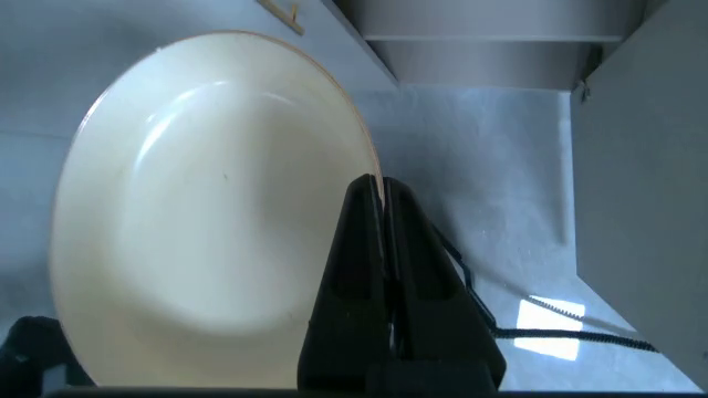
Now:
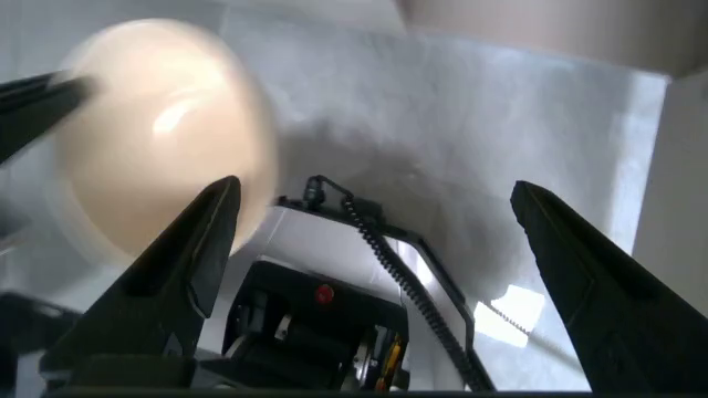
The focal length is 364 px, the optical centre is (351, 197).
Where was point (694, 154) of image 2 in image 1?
[584, 137]
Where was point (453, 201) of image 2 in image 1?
[450, 201]
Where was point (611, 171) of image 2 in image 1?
[560, 162]
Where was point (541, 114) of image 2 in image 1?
[502, 129]
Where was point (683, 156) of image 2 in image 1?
[582, 140]
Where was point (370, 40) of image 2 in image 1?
[374, 96]
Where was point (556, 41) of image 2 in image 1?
[496, 80]
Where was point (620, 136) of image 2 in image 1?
[560, 136]
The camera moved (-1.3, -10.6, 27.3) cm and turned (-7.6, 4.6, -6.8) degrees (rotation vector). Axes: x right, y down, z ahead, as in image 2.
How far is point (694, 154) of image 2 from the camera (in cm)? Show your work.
In image 1: (584, 137)
Lens distortion: small
Without the rotation = (584, 137) rotated by (7.6, -4.6, 6.8) degrees = (558, 116)
Disparity in x = 558 - 694 = -136 px
Pixels from centre = 558 - 351 = 207 px
Depth = (focal length × move right - pixels from centre × move ahead) / disparity = (364 × (-1.3) - 207 × 27.3) / (-136) = (-473.2 - 5651.1) / (-136) = -6124.3 / (-136) = 45.0 cm
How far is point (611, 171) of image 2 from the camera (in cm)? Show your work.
In image 1: (560, 162)
Lens distortion: small
Without the rotation = (560, 162) rotated by (7.6, -4.6, 6.8) degrees = (531, 138)
Disparity in x = 531 - 611 = -80 px
Pixels from centre = 531 - 351 = 180 px
Depth = (focal length × move right - pixels from centre × move ahead) / disparity = (364 × (-1.3) - 180 × 27.3) / (-80) = (-473.2 - 4914) / (-80) = -5387.2 / (-80) = 67.3 cm
